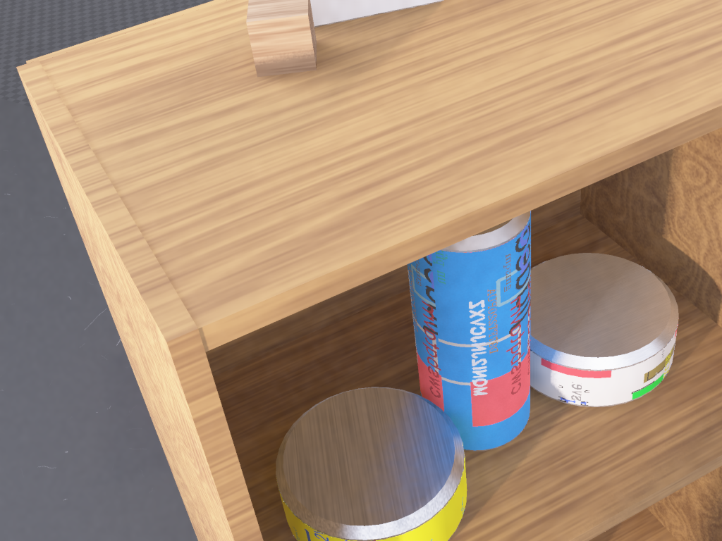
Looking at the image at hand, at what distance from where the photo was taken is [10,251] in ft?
3.249

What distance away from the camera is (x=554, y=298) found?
1.625 ft

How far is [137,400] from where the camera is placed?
2.669 feet

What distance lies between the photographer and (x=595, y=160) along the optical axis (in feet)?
0.978

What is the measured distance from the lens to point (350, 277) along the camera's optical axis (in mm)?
276

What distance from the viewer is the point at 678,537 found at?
64.7 cm

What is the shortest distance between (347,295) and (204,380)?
27.5cm

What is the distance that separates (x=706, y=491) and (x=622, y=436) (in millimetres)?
160

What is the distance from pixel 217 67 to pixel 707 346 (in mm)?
296

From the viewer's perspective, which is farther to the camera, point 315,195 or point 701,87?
point 701,87

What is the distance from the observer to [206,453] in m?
0.287

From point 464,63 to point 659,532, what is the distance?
1.405ft

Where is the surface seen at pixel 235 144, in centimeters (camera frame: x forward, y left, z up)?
(32.6, 4.2, 4.2)

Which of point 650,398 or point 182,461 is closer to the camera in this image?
point 182,461

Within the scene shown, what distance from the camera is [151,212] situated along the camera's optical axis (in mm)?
302

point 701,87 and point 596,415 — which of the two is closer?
point 701,87

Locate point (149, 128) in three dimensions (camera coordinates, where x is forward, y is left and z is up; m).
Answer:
(0.340, 0.074, 0.050)

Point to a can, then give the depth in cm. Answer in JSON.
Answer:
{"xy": [599, 330], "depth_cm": 47.5}
